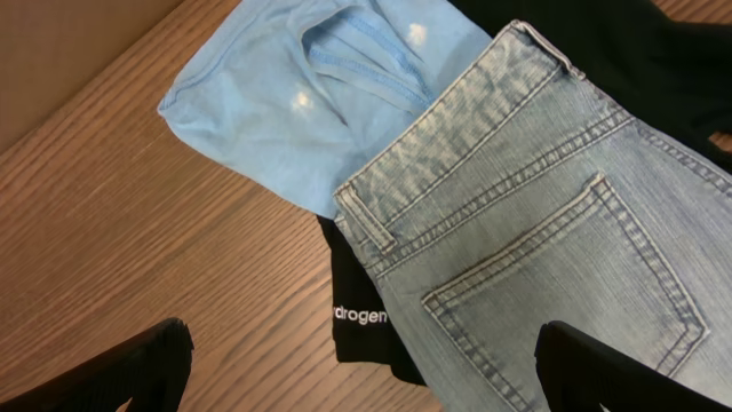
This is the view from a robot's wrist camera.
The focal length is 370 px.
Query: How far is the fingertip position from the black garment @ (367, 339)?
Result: about 6.8in
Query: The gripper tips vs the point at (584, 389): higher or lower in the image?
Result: higher
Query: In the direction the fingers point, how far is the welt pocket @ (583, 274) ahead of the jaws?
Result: about 4.4in
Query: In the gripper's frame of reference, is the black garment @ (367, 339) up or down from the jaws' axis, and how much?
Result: down by 4.8in
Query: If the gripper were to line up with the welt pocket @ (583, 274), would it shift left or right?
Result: right
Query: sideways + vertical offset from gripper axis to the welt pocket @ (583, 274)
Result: right by 5.2in; down by 2.3in
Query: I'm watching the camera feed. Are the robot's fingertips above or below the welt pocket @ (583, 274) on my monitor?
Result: below
